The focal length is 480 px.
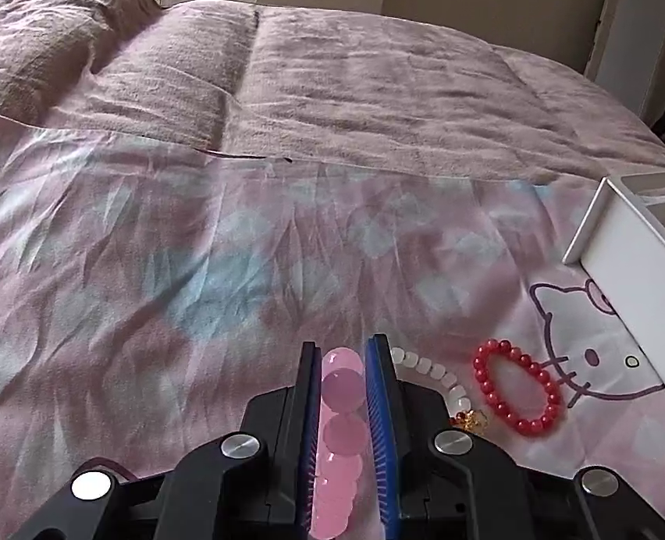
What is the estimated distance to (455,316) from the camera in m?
0.345

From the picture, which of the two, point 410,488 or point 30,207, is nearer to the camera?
point 410,488

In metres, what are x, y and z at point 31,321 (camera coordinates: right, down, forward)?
(-0.181, 0.034, 0.248)

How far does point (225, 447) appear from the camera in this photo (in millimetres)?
82

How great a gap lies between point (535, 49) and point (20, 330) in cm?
175.6

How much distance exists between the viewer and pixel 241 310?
306mm

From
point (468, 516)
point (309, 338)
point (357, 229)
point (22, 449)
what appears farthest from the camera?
point (357, 229)

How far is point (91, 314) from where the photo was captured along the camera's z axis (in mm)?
267

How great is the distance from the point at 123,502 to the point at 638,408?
1.192ft

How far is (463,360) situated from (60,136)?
1.262 ft

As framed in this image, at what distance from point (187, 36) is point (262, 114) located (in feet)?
0.767

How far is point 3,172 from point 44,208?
0.077 m

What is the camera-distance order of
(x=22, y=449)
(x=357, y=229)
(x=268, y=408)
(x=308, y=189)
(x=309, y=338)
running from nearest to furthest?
(x=268, y=408)
(x=22, y=449)
(x=309, y=338)
(x=357, y=229)
(x=308, y=189)

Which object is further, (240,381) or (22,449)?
(240,381)

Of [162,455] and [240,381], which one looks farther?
[240,381]

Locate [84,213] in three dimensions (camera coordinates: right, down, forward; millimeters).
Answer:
(-181, -39, 316)

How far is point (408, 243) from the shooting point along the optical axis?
0.386 metres

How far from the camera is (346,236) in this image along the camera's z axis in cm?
37.3

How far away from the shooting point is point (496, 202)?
45.1 cm

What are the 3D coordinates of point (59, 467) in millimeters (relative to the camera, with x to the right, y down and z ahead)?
(-136, 102, 199)

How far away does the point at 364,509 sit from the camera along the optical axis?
242mm

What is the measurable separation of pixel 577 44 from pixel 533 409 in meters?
1.672

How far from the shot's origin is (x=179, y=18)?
2.221 feet
